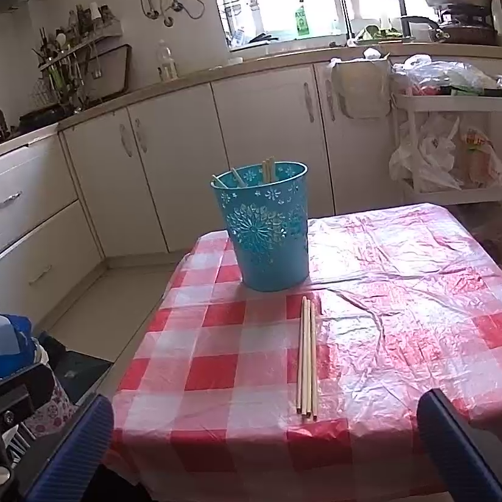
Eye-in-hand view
distance from camera to the blue basket at pixel (264,218)?
Options: 75 cm | 47 cm
47 cm
How far should the jaws open to grab the blue basket at pixel (264,218)?
Options: 11 cm | 20 cm | 6 cm
11 cm
